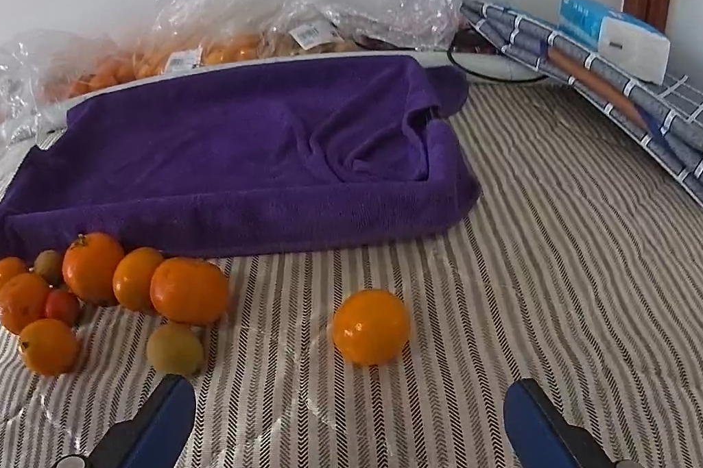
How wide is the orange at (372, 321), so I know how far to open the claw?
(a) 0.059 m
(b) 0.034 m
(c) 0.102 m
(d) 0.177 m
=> (b)
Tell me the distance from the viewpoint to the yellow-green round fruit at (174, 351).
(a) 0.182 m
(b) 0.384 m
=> (a)
